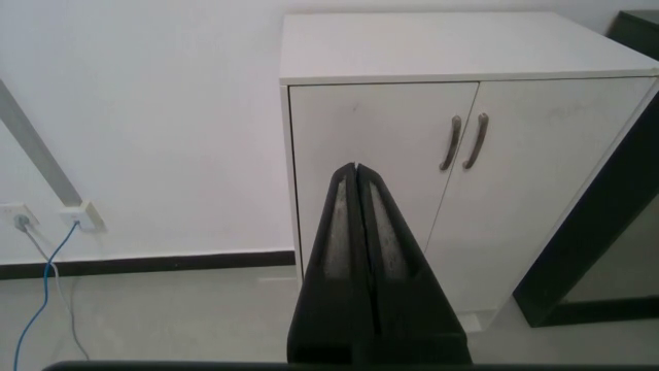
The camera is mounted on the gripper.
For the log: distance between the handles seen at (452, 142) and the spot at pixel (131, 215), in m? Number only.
0.843
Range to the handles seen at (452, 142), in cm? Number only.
48.1
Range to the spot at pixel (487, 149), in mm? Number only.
505
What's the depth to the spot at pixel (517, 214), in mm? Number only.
608
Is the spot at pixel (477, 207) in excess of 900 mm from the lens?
No
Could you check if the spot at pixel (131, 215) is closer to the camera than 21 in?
No
